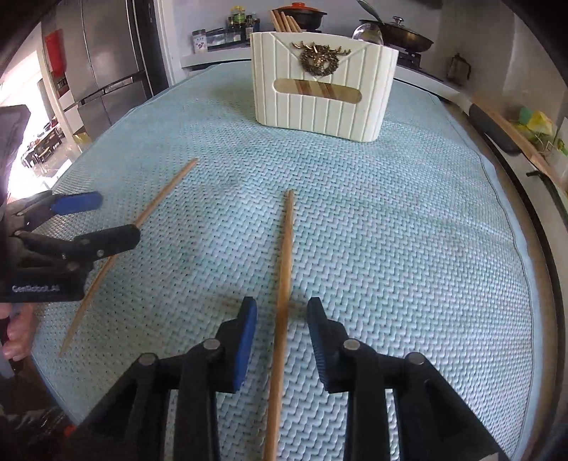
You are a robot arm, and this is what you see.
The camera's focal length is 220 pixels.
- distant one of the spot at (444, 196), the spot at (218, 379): the spot at (444, 196)
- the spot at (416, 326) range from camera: 12 centimeters
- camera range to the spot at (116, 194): 19 centimeters
